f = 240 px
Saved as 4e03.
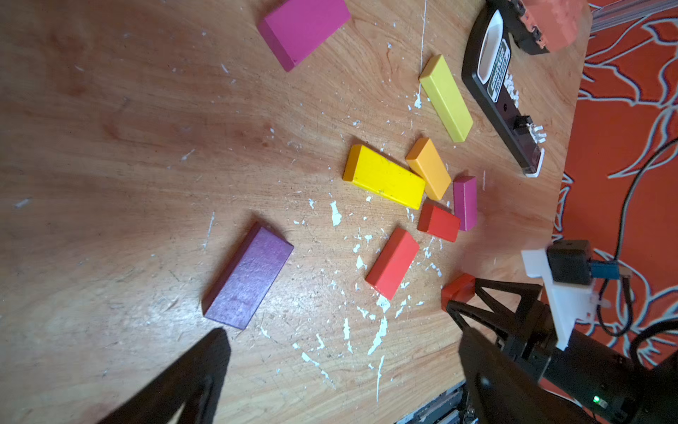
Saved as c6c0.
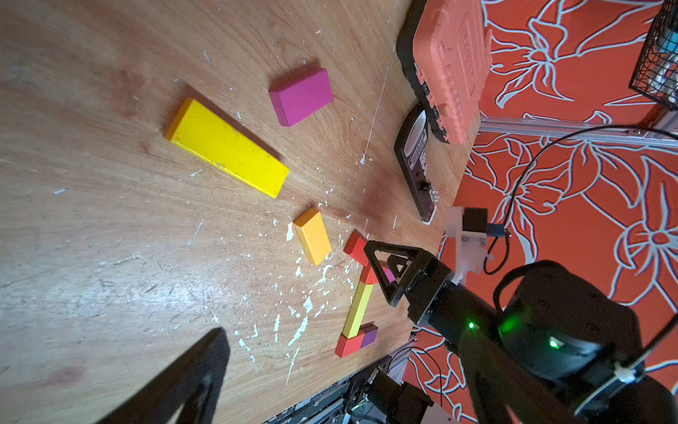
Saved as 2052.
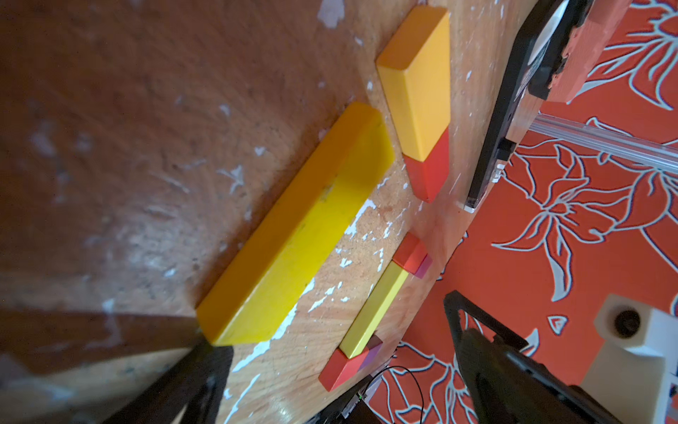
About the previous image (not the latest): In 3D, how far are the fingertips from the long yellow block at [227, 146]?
around 5.8 inches
